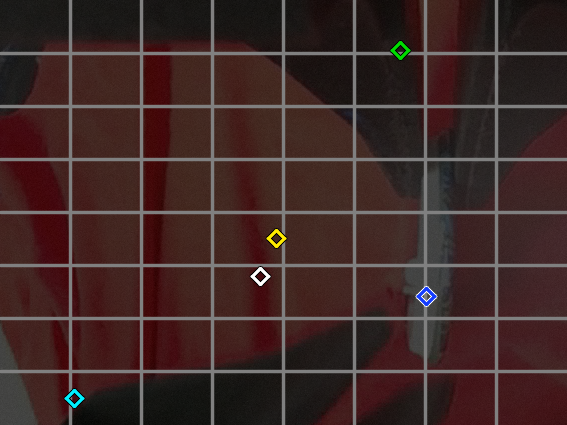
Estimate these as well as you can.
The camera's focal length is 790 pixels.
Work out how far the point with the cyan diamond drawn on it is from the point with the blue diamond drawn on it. 33.3 centimetres
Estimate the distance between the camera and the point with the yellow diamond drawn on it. 31.3 centimetres
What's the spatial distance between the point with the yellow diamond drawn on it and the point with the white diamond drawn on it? 1.7 centimetres
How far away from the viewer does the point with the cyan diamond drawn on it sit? 42.0 centimetres
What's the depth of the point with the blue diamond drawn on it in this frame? 12.4 centimetres
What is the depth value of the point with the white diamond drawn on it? 31.8 centimetres
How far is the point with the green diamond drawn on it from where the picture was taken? 8.3 centimetres
